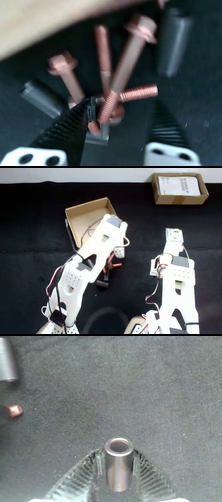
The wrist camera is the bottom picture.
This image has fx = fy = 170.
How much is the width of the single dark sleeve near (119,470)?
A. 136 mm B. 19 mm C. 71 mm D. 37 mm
B
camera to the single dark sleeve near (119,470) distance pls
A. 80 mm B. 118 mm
B
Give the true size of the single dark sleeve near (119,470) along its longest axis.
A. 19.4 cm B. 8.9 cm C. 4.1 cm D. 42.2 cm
C
